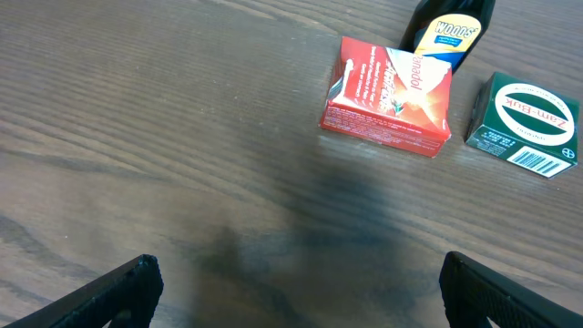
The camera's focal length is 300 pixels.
**Question:** Is the surface at (394,308) nearer the camera than the red box at (387,96), or is it the reverse?
**Answer:** I'd say the surface at (394,308).

**Question:** Estimate the distance between the camera and the surface at (414,30). (Unit: millimeters)
**Answer:** Looks like 220 mm.

**Question:** Estimate the true distance between the red box at (387,96) and the surface at (41,115). (Unit: millimeters)
**Answer:** They're about 248 mm apart.

**Question:** Along the viewing direction, how far away is the surface at (273,180)? (Unit: millimeters)
**Answer:** 201 mm from the camera.

**Question:** Checking: how far is the surface at (438,180) from my camera right now? (Unit: millimeters)
**Answer:** I'd estimate 209 mm.

